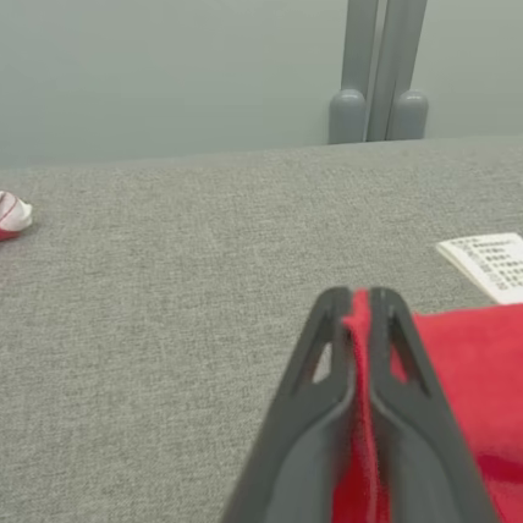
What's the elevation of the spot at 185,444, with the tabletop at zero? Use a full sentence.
Measured up from the tabletop, the spot at 185,444 is at 0.0 inches.

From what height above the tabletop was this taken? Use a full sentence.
The camera is 7.4 inches above the tabletop.

